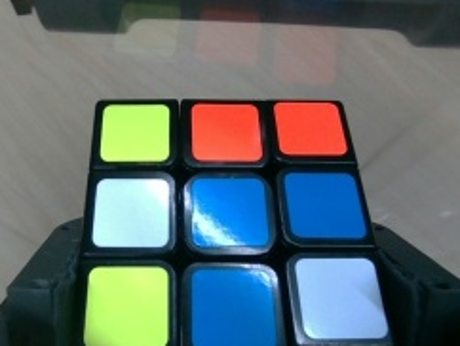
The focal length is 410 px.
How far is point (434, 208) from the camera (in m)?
0.178
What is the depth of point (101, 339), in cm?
7.2
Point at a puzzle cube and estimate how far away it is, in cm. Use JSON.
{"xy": [232, 227], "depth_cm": 8.2}
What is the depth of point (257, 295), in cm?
7.5
